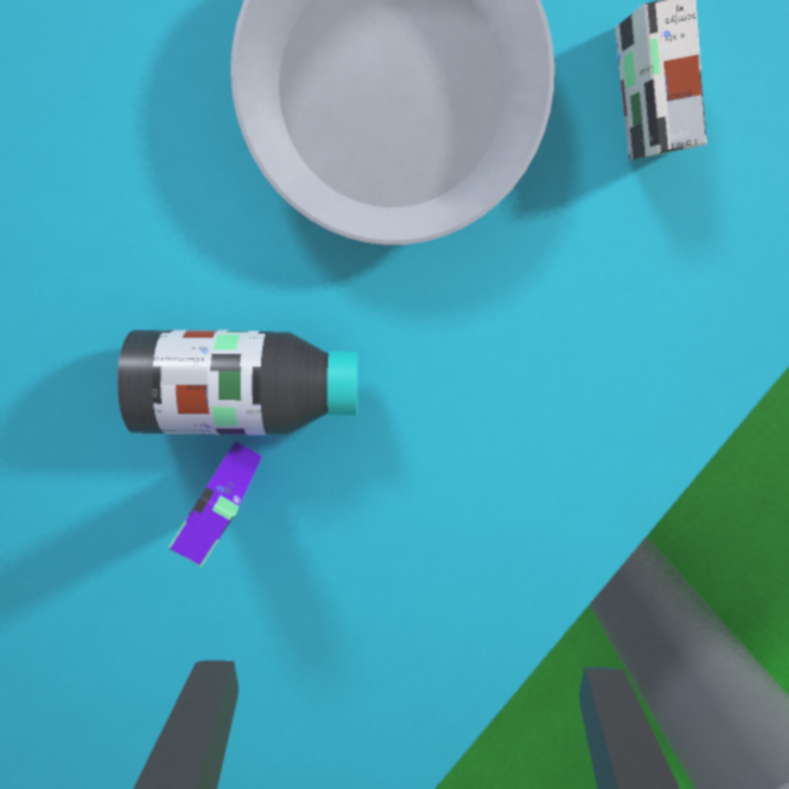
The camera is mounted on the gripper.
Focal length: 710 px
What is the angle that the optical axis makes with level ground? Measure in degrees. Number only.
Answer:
76
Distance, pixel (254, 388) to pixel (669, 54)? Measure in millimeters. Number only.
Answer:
224
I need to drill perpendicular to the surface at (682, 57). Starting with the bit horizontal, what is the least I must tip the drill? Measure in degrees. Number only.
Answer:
90
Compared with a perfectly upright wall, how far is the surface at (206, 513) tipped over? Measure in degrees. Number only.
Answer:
90
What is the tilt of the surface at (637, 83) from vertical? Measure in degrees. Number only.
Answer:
0
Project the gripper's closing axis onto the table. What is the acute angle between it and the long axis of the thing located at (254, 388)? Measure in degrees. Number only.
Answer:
1
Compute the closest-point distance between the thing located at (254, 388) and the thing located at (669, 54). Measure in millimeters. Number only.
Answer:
157
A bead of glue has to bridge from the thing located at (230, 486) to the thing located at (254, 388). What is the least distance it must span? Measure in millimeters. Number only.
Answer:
11
